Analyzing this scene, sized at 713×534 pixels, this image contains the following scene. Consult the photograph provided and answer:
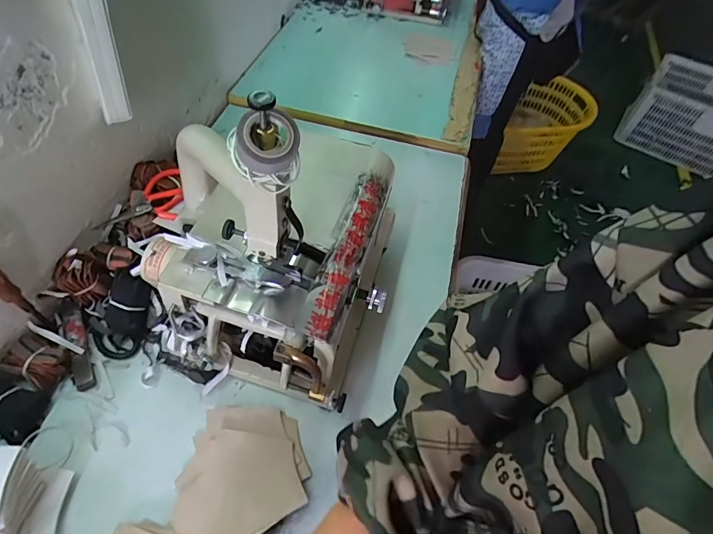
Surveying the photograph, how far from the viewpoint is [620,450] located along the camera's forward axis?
0.230 m

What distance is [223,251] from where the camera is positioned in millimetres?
508

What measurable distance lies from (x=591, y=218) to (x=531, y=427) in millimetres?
2012

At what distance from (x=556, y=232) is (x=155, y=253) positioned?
1.833 metres

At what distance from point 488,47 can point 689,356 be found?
3.846 feet

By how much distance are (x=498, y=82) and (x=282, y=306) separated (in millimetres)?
1008

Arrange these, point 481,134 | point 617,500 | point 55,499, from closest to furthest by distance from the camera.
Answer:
point 617,500
point 55,499
point 481,134

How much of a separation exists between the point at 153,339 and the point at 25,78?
1.174 feet

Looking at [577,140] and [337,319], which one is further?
[577,140]

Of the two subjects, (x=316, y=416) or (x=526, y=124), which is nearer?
(x=316, y=416)

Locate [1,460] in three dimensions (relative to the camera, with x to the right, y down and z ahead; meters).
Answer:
(-0.353, 0.192, 0.405)

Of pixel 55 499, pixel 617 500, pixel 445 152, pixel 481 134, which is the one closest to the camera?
pixel 617 500

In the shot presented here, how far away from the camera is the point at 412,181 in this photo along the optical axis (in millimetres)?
1014

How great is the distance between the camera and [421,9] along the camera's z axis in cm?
133.4

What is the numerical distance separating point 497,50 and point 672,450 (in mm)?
1189

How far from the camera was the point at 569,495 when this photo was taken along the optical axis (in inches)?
10.01

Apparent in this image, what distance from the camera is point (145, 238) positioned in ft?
2.074

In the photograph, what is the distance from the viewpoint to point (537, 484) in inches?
10.55

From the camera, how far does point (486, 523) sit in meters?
0.320

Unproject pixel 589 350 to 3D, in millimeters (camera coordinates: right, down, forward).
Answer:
(137, 49, 282)

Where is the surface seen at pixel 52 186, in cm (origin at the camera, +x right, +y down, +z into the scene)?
(-39.9, -10.5, 52.5)

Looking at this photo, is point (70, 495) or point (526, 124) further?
point (526, 124)

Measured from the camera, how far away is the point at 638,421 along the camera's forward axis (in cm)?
22.9
